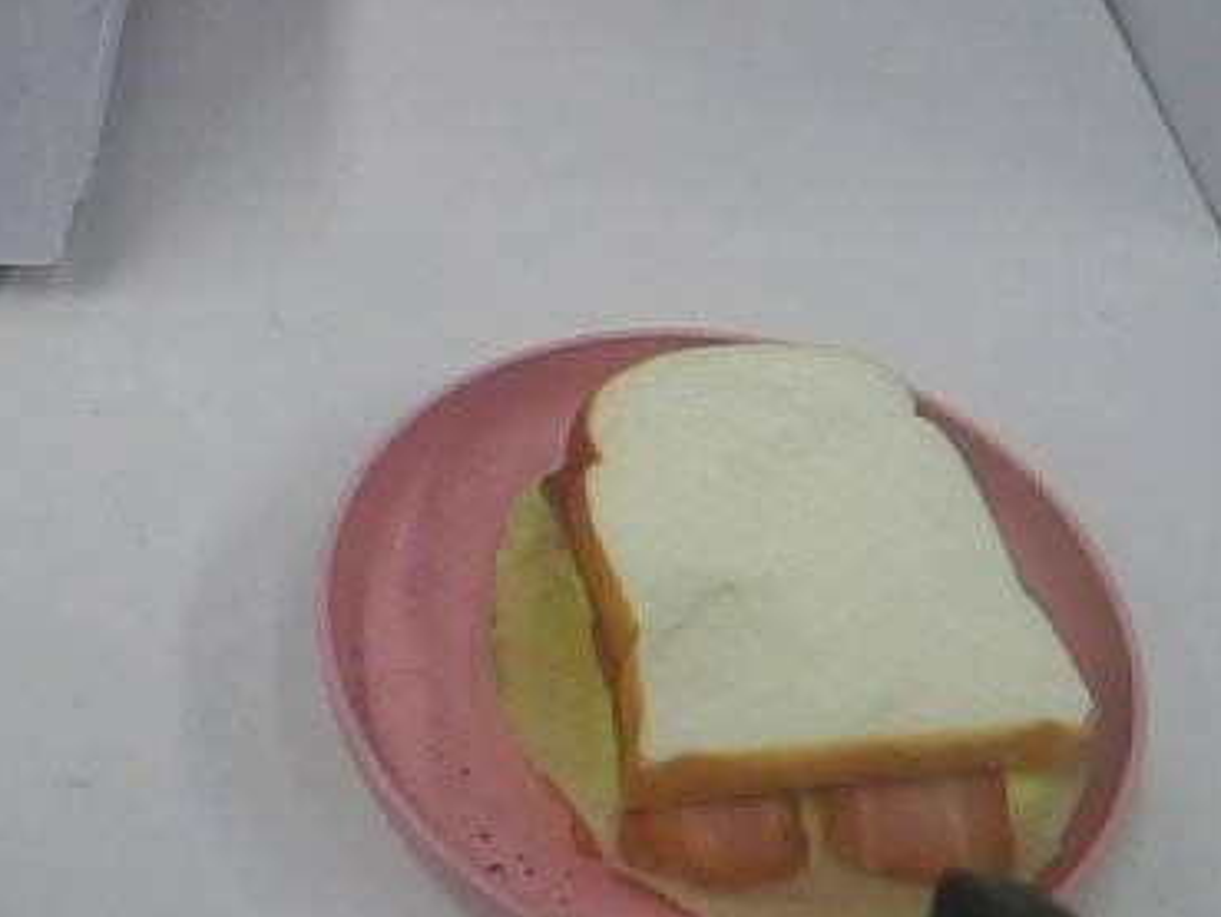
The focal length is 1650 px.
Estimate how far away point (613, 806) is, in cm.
38.7
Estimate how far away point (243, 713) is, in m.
0.429
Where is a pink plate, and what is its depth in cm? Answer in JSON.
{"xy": [418, 528], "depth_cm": 45.5}
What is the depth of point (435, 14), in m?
0.643
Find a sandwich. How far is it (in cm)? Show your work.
Location: (785, 676)
Edges: (547, 777), (997, 531)
Size in pixels = sqrt((997 - 547)^2 + (777 - 531)^2) = 513 px
Real size: about 12.7 cm
Depth = focal length * real size / size in pixels = 1650 * 12.7 / 513 = 40.8 cm
